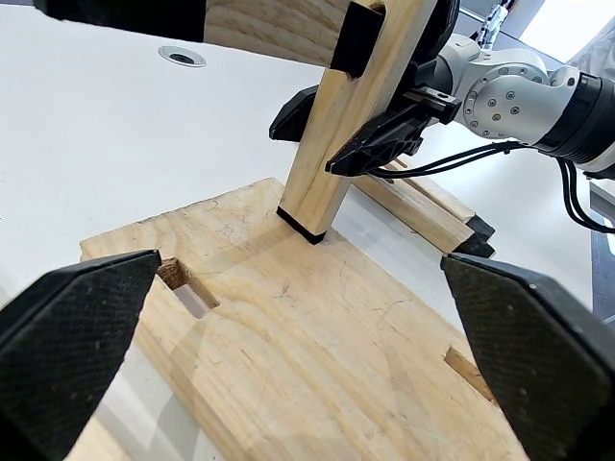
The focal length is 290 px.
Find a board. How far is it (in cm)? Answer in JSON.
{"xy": [288, 326], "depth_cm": 14.9}
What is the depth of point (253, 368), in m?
0.129
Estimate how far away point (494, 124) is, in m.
0.248
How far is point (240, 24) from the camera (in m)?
0.099
